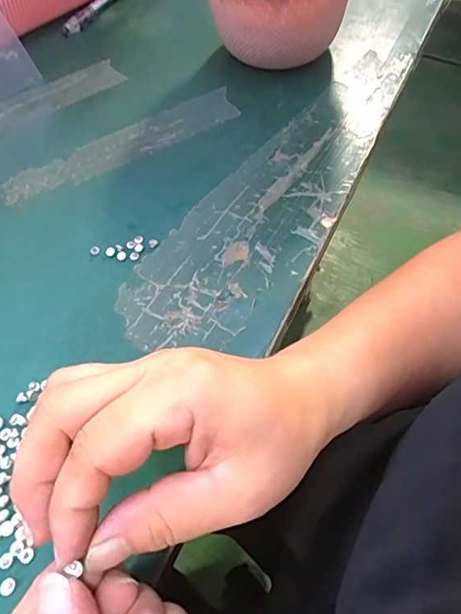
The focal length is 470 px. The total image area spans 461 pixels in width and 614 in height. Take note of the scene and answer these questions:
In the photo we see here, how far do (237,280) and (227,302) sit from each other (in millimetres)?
18

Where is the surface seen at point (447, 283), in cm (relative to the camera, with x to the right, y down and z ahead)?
(12.6, -1.4, 27.0)

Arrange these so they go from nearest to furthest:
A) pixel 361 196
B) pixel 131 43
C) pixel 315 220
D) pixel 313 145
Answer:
1. pixel 315 220
2. pixel 313 145
3. pixel 131 43
4. pixel 361 196

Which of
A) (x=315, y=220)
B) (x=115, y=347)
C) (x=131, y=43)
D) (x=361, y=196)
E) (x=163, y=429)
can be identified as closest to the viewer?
(x=163, y=429)

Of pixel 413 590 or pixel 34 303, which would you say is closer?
pixel 413 590

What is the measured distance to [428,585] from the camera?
0.559ft

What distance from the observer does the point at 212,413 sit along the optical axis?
0.167 meters

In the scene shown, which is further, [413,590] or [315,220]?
[315,220]

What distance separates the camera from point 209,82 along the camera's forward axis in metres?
0.404

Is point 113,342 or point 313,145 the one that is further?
point 313,145

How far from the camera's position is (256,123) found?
373 mm

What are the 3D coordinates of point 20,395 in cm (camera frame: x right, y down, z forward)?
(-11.4, 4.7, 26.7)

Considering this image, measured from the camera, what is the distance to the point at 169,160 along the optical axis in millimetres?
359

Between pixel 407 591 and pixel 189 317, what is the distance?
16.9 centimetres

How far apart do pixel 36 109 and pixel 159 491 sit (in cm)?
36.4

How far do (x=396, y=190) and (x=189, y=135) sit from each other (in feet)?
3.328

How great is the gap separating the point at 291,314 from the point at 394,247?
3.175 ft

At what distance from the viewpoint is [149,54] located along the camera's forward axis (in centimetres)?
43.5

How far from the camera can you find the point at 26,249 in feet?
1.072

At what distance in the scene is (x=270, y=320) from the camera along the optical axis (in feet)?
0.929

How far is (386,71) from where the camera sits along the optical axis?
397 millimetres

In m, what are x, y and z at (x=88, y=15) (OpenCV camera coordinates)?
(-0.149, -0.305, 0.473)

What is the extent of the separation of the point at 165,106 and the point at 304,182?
149 mm
